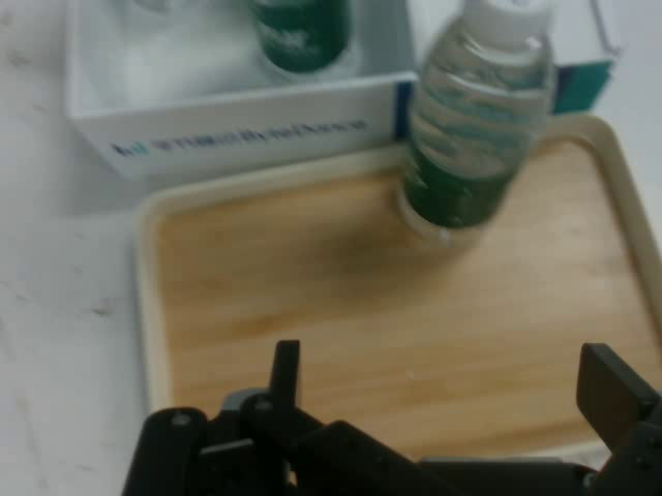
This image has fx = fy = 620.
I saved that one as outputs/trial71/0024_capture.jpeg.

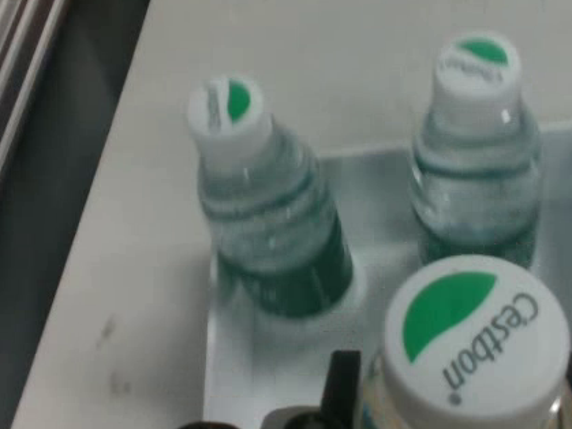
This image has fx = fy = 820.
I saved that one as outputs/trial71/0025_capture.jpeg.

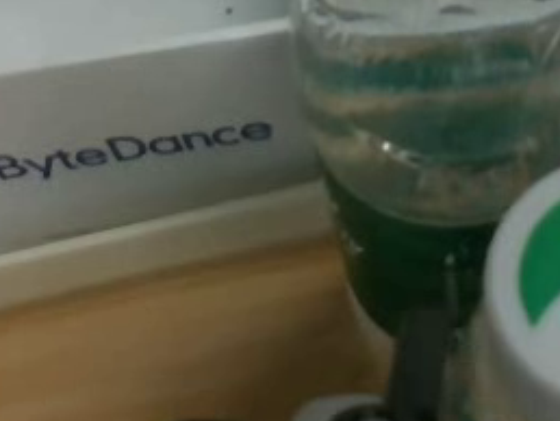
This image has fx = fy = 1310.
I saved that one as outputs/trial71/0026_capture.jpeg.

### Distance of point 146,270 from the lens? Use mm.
367

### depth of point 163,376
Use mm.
354

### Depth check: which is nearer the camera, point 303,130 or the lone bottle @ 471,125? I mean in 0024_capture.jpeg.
lone bottle @ 471,125

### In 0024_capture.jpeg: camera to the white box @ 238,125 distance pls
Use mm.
363

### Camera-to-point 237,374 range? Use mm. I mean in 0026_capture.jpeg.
350

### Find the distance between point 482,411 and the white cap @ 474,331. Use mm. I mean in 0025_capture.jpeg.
16

